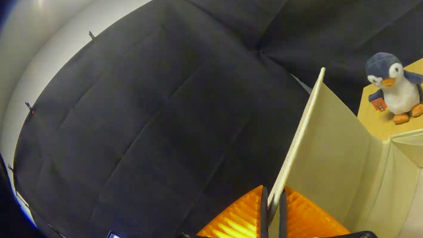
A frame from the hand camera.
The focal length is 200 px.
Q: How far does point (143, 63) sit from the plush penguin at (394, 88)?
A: About 95.0 cm.
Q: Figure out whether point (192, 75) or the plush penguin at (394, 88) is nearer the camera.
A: The plush penguin at (394, 88).
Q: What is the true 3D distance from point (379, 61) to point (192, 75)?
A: About 73.7 cm.
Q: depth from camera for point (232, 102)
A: About 89.0 cm.
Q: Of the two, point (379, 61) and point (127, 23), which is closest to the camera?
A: Point (379, 61).
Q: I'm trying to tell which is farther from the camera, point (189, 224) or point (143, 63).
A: Point (143, 63).
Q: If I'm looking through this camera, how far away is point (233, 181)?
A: About 82.0 cm.
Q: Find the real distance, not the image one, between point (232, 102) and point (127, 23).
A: About 74.2 cm.
